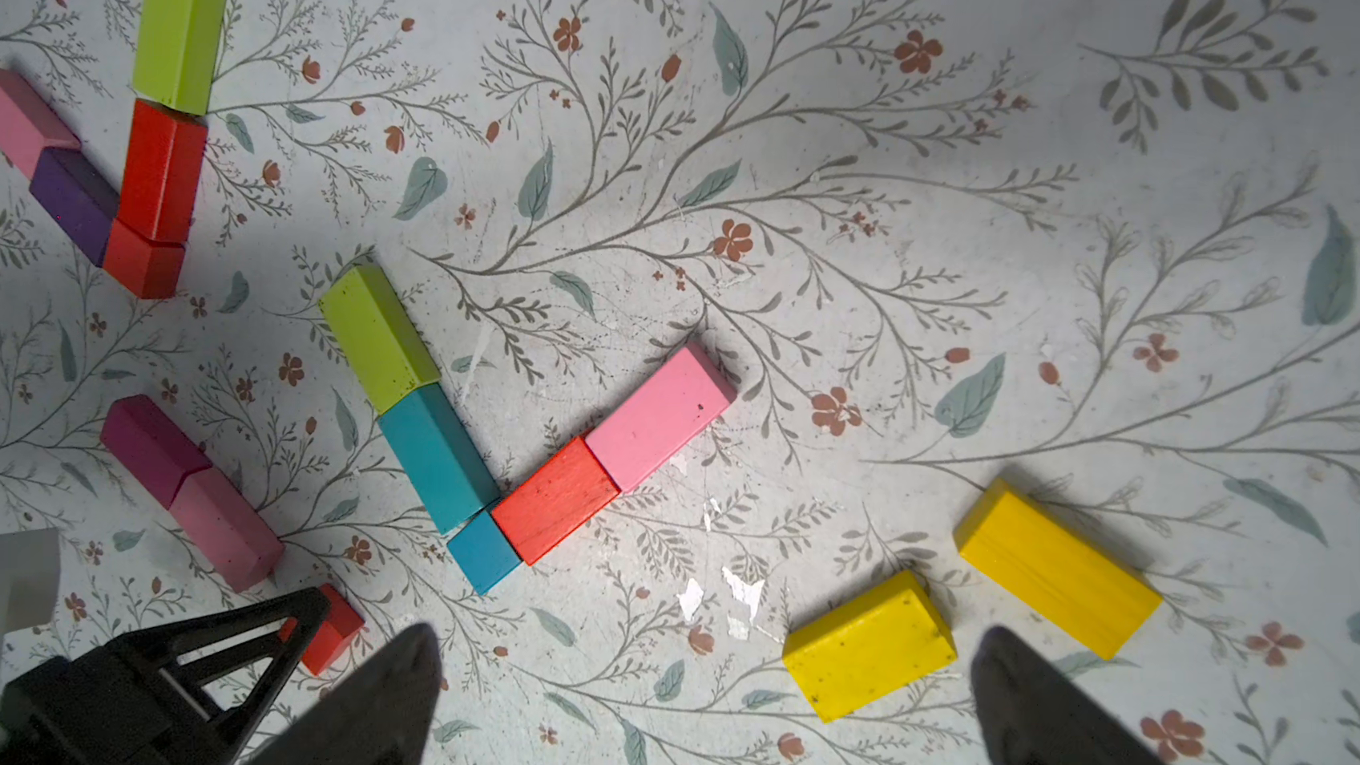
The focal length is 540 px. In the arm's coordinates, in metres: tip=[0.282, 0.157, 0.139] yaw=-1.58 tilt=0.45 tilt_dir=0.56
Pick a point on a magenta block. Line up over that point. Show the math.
Magenta block: pixel (154, 446)
Where the gripper would land: (794, 450)
Gap right in the image: about -0.347 m
Gap up in the image: about -0.021 m
Image right, in the arm's axes = (cos(yaw), sin(yaw)) = (cos(-1.58), sin(-1.58)) = (-0.009, -1.000)
Image up, in the arm's axes = (-sin(yaw), cos(yaw)) = (1.000, -0.009)
Move = gap right * image right + gap up * image up = -0.347 * (-0.009, -1.000) + (-0.021) * (1.000, -0.009) = (-0.018, 0.347) m
Goal = tip + move = (0.282, 0.157) + (-0.018, 0.347) = (0.264, 0.504) m
Length of the move = sqrt((-0.018)^2 + 0.347^2) = 0.347 m
Lined up to begin with (within 0.02 m)? 0.347 >= 0.02, so no
